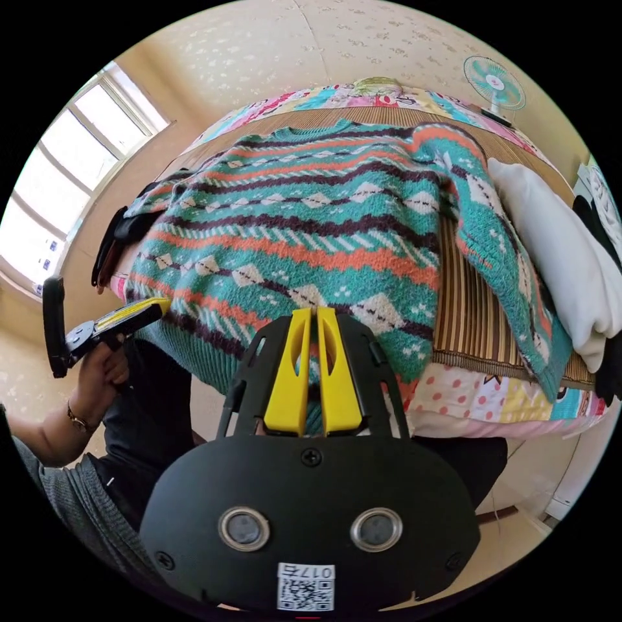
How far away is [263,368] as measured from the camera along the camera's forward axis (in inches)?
3.15

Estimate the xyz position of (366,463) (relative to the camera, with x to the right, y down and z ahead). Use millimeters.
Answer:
(16, 42, 42)

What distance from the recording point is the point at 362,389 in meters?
0.071

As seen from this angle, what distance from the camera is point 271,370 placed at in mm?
79

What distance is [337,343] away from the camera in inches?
3.66

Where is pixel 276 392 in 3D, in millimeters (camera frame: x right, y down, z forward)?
(-14, 30, 70)

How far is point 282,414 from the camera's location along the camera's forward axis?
0.062 meters

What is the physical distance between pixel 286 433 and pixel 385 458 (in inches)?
1.38

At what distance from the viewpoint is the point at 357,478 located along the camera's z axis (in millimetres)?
39

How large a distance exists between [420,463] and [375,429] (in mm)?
21

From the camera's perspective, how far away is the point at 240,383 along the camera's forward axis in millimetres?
74

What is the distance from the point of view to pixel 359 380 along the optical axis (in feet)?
0.245

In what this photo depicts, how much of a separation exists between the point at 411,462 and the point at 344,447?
2.3 cm

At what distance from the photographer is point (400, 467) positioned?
0.131 feet

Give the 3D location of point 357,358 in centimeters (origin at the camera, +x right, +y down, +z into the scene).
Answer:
(2.2, 1.9, 8.4)

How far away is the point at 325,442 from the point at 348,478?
13 millimetres

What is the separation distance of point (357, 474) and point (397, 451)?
1.5 centimetres
